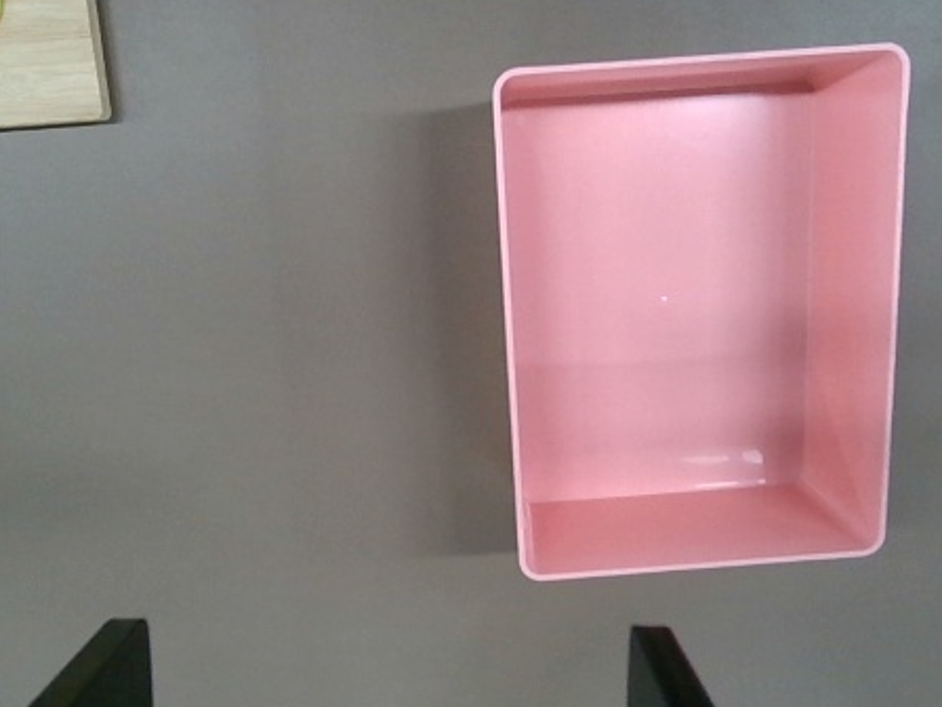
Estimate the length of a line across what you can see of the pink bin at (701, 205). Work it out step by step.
True size ~ 25.2 cm
Edges: (507, 323), (896, 301)
Size in pixels = sqrt((896 - 507)**2 + (323 - 301)**2) = 390 px
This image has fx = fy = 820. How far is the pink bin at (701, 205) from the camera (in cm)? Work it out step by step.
Depth = focal length * true size / size in pixels = 820 * 25.2 / 390 = 53.0 cm
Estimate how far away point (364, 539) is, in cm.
63.1
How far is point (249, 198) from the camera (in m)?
0.574
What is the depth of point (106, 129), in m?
0.562
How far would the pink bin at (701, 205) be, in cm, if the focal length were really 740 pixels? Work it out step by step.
Depth = focal length * true size / size in pixels = 740 * 25.2 / 390 = 47.8 cm
